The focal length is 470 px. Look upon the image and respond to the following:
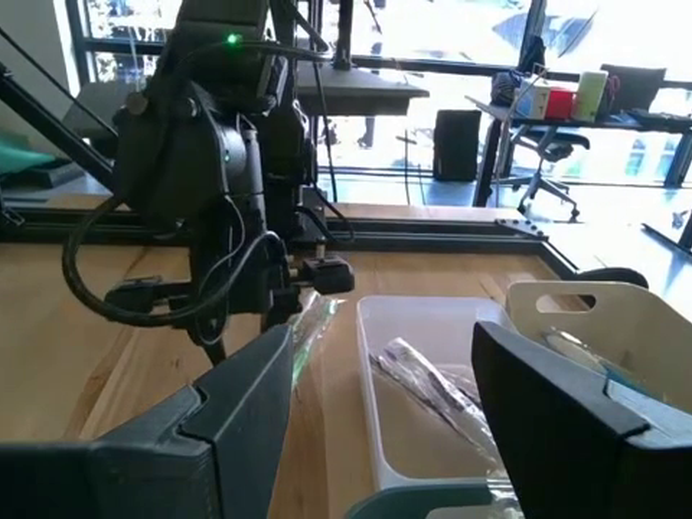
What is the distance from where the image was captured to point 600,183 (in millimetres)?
3683

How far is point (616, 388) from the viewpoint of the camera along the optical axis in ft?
0.237

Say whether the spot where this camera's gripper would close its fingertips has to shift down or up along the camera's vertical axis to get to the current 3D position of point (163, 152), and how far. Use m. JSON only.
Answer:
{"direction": "up", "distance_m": 0.077}

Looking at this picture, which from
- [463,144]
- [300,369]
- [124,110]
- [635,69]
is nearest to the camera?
[124,110]

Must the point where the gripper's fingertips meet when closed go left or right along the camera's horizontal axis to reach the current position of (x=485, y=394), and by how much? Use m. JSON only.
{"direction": "right", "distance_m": 0.018}

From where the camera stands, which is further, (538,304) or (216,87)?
(538,304)

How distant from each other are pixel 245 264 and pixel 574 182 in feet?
12.804

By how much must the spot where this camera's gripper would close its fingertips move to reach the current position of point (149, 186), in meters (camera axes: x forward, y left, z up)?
(0.146, 0.119, 0.058)

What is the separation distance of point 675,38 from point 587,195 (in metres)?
1.255

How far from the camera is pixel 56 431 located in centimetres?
33.3

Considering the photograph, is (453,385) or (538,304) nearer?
(453,385)

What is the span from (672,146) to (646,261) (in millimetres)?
1476

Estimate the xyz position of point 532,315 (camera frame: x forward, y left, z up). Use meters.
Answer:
(0.418, -0.168, -0.050)

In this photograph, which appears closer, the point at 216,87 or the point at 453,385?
the point at 216,87

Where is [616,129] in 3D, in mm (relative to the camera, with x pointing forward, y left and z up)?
(2145, -1255, 607)

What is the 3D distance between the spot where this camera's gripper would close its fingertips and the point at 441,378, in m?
0.260

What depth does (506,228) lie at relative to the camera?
69.4 cm

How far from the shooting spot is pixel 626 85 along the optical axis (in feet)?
7.445

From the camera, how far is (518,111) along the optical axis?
2.191m

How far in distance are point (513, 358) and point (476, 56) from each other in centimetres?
371.6

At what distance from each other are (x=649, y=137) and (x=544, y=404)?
425.6 cm

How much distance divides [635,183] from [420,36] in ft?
6.744

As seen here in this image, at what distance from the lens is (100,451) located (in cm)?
3.5

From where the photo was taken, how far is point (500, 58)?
11.052 ft

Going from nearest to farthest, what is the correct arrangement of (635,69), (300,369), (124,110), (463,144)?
(124,110)
(300,369)
(635,69)
(463,144)

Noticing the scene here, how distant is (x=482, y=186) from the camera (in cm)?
288.0

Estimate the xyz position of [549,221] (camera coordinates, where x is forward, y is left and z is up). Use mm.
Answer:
(3165, -1390, 261)
